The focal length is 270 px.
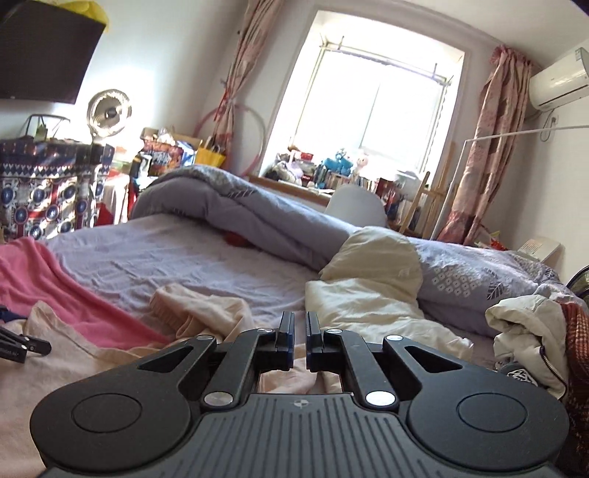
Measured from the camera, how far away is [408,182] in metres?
2.16

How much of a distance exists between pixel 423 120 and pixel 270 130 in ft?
5.25

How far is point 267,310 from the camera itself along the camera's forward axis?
0.56m

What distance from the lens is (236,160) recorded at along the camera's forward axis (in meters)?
2.33

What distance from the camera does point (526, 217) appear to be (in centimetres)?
160.4

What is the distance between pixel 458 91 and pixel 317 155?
1.61 m

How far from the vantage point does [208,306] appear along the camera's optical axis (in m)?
0.34

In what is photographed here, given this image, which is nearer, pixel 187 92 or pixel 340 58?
pixel 187 92

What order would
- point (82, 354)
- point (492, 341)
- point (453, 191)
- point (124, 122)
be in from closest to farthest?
point (82, 354) < point (492, 341) < point (124, 122) < point (453, 191)

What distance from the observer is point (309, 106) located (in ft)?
8.87

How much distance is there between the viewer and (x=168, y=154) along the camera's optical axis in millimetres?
1715

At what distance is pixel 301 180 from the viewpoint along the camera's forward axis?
2578 millimetres

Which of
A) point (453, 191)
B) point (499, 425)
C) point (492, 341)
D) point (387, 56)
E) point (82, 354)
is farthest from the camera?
point (387, 56)

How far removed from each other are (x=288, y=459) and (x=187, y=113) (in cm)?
267.4

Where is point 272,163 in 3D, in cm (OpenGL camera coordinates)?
(-27.1, 85.8, -252.9)

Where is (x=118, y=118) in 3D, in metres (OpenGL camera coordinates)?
(-0.922, 0.684, -1.049)

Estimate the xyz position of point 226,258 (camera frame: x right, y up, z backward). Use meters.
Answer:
(-0.200, -0.013, -0.729)

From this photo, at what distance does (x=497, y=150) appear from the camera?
1599mm

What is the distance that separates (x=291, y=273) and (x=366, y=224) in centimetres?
90.6

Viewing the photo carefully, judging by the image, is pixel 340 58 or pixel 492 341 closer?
pixel 492 341

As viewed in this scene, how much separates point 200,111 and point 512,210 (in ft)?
9.71

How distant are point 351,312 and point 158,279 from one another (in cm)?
39.3

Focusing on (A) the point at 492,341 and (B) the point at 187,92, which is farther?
(B) the point at 187,92
